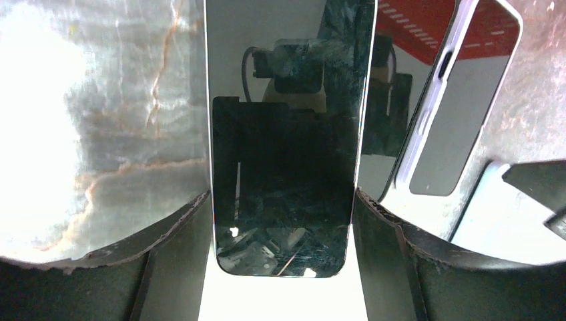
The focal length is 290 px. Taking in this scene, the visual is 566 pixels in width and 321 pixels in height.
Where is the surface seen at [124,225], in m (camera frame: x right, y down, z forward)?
(-0.077, 0.030, 0.136)

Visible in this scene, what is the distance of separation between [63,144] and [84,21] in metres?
0.048

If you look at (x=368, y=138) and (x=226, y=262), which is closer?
(x=226, y=262)

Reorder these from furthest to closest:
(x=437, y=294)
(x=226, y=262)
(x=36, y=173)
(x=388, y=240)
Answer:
(x=226, y=262) > (x=36, y=173) > (x=388, y=240) > (x=437, y=294)

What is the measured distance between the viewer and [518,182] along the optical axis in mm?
190

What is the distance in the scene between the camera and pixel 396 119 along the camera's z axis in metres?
0.191

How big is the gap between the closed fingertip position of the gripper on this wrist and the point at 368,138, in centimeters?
7.3

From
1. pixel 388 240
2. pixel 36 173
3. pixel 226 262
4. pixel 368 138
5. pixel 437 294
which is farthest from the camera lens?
pixel 368 138

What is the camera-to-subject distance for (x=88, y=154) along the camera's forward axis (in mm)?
119

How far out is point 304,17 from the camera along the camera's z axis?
11.6 centimetres

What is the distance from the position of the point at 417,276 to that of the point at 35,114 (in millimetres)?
139

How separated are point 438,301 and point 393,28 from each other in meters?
0.156

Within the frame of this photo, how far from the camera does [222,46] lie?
12.0 cm

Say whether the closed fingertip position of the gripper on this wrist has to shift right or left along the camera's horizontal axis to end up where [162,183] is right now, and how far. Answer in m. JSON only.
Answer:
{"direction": "left", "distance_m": 0.058}

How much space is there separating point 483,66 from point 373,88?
10.8 cm

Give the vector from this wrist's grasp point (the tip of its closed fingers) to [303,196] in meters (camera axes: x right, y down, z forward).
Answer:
(0.009, -0.002, -0.013)

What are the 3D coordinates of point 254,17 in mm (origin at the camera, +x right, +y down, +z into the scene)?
(-14, -59, 118)

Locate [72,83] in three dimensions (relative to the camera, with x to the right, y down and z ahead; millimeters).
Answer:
(-82, -29, 109)

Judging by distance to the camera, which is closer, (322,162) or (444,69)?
(322,162)

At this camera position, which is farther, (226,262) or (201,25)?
(226,262)

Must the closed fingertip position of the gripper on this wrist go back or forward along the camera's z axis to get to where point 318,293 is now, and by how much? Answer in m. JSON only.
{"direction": "forward", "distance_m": 0.076}

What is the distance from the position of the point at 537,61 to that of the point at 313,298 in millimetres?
302

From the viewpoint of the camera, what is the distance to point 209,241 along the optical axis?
0.125 metres

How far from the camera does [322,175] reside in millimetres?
134

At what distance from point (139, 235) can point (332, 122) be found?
8.6cm

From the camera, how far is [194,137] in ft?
0.455

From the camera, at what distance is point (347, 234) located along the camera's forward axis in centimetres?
14.2
